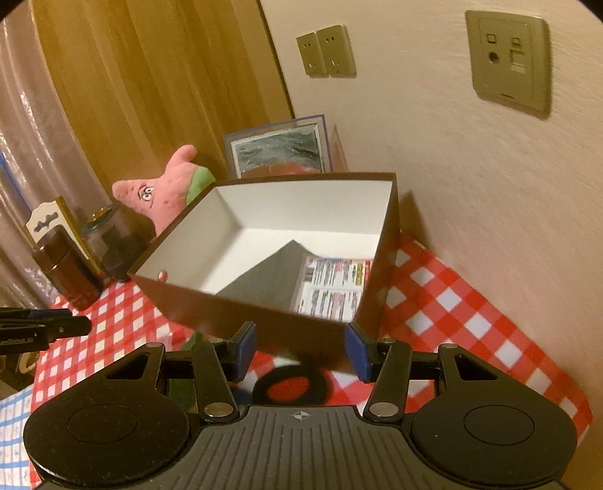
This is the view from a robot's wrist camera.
> distance from camera to the brown box at 264,320? Roughly is fine.
27 cm
> Which lies at a shorter distance from the camera: point 307,106 or point 414,192?
point 414,192
> What is the distance between the camera and the pink plush at 162,196? Roughly is fine.
52 cm
> which is deeper point 453,202 or point 129,226
point 129,226
> I'd like the distance from the camera to point 453,457. Roughly is fine.
4 cm
